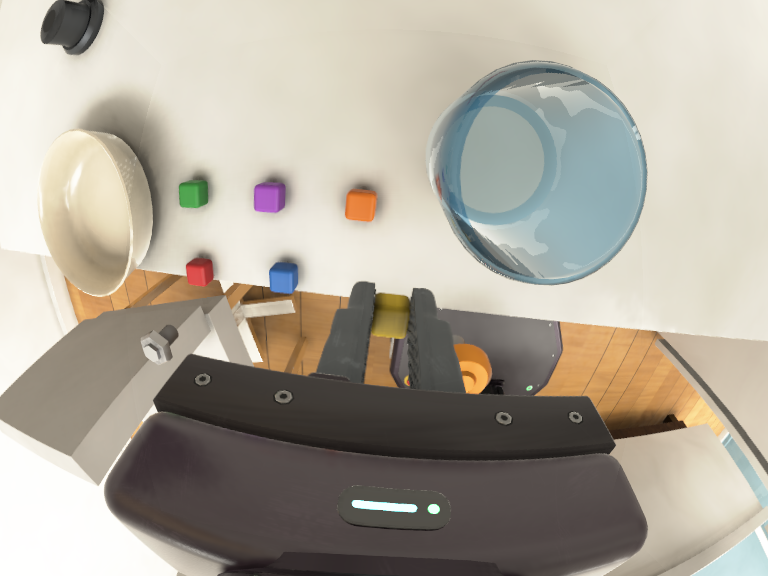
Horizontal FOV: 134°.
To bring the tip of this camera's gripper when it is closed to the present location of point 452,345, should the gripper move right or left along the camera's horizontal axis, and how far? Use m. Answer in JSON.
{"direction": "right", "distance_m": 0.021}

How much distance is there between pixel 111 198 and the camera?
0.202 metres

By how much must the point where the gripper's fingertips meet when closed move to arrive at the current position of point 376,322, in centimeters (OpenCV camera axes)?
(-0.7, 0.9, -1.0)

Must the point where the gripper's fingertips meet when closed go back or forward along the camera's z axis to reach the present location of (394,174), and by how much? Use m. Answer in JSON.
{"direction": "forward", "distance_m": 0.034}

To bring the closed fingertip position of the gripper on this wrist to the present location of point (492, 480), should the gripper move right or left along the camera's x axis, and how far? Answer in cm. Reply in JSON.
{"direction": "right", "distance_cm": 1.7}

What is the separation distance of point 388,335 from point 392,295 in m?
0.020

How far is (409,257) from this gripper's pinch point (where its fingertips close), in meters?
0.066

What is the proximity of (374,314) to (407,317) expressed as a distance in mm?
15

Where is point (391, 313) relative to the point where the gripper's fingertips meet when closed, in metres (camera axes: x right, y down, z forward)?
(0.000, 0.005, -0.012)

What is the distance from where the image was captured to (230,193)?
0.206 metres

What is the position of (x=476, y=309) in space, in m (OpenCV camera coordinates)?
(0.068, 0.016, 0.237)

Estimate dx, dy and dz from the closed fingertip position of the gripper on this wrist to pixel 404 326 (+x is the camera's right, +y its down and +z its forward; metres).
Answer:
(0.006, 0.011, -0.009)

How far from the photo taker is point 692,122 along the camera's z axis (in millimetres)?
157

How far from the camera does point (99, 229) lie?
0.214 m

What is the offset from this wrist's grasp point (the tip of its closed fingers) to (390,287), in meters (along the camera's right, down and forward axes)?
(0.001, -0.008, 0.068)

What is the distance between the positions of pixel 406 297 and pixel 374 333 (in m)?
0.024

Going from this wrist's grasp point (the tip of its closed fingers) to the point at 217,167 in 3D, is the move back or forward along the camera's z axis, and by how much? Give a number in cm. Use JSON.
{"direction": "forward", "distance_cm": 3.4}

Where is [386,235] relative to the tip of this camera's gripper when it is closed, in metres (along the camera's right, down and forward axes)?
(-0.002, -0.042, 0.052)

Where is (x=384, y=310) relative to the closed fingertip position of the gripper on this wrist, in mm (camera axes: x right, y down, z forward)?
(-4, 3, -12)

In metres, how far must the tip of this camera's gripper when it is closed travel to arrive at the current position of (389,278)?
0.067
